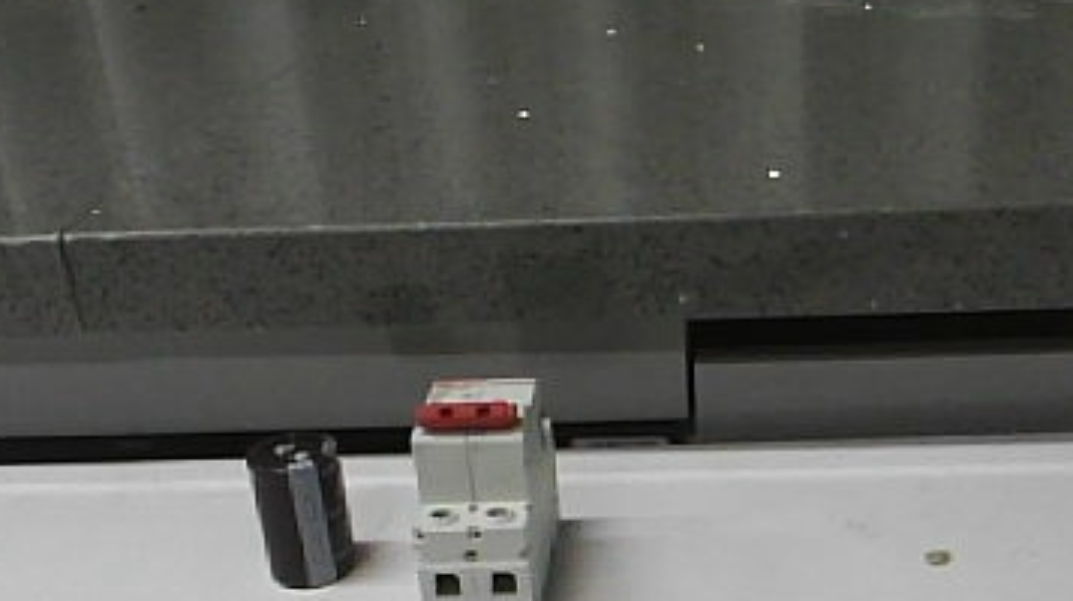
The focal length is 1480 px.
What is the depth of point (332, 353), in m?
0.575
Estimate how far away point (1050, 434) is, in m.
0.576
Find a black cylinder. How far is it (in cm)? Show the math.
Pixel: (293, 470)
Edge pixels: (287, 437), (320, 584)
Span in the image = sqrt((320 - 287)^2 + (584 - 437)^2) = 151 px
Physical span ≈ 5.1 cm
Distance = focal length * physical span / span in the image = 1480 * 5.1 / 151 = 50.0 cm
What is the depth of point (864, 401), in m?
0.576
